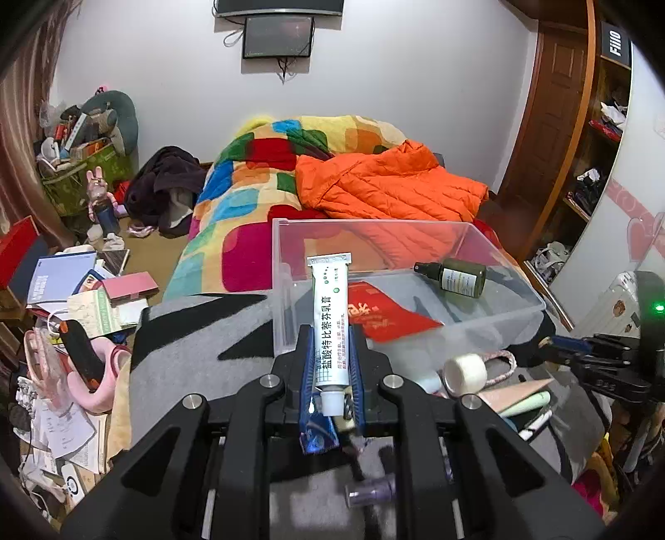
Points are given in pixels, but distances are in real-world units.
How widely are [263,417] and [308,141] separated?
0.848 meters

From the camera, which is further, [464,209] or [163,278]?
[163,278]

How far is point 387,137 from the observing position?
839 millimetres

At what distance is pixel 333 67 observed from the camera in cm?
123.1

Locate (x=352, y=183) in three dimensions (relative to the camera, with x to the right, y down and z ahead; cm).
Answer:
(4.4, -19.2, 55.9)

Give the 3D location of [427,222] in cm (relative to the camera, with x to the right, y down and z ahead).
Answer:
(11.5, -5.5, 29.3)

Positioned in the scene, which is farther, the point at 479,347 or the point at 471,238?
the point at 471,238

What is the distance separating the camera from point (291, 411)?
2.71 inches

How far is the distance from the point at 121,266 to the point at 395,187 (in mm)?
821

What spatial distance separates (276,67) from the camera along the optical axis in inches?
45.69

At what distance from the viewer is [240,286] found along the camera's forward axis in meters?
0.382

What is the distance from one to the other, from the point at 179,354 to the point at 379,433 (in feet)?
0.684

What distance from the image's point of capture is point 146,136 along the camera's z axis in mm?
1187

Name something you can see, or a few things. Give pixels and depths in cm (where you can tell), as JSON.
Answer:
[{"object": "green spray bottle", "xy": [459, 276], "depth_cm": 26.8}, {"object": "clear plastic bin", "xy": [491, 320]}, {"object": "white ointment tube", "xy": [329, 322], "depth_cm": 11.7}]

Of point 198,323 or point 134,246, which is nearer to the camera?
point 198,323

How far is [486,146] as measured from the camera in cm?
179.6

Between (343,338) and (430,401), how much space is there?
0.052m

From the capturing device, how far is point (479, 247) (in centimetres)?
29.1
